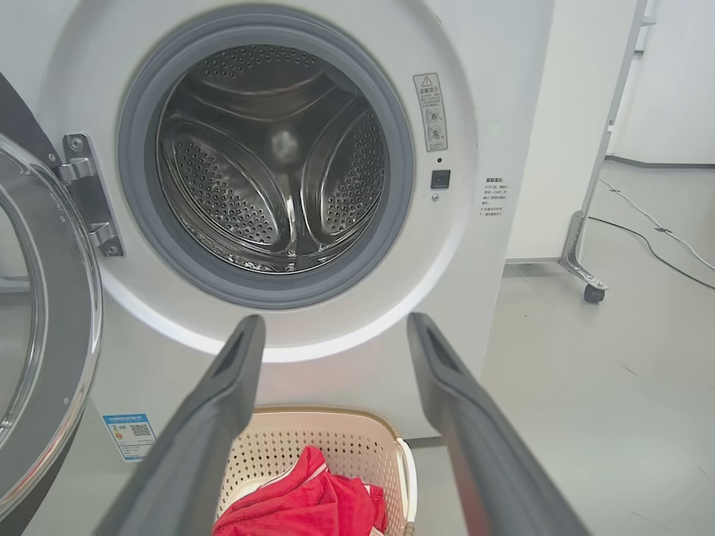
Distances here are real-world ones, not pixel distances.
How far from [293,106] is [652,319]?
1.07 m

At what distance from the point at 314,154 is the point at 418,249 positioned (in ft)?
1.15

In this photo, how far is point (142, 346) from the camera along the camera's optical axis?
1.407 ft

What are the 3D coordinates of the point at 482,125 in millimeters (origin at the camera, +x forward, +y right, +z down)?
(385, 126, -144)

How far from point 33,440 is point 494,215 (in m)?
0.47

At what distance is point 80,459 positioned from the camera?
53.4 cm

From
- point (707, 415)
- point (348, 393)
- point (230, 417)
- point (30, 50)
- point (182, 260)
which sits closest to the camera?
point (230, 417)

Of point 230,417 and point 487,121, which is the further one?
point 487,121

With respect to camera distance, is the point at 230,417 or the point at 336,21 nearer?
the point at 230,417

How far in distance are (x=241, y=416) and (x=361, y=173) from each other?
2.298ft

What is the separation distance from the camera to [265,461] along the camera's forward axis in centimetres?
50.9

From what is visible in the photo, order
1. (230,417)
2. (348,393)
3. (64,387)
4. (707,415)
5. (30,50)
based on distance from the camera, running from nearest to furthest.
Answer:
(230,417)
(64,387)
(30,50)
(348,393)
(707,415)

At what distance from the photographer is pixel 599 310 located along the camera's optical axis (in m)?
1.05

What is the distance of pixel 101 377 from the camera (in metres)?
0.44

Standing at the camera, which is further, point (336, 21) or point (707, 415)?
point (707, 415)

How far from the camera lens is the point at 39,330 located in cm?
26.9

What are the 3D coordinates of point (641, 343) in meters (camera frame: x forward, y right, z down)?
(0.913, 0.693, 0.186)

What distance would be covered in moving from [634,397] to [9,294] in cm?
99.2

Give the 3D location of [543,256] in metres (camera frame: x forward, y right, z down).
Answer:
(1.184, 0.580, -0.032)

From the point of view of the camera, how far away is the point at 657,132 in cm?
279.7

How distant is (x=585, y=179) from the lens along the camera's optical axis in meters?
1.08

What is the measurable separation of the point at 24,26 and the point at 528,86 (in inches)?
18.24

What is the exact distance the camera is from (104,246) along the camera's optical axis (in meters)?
0.39
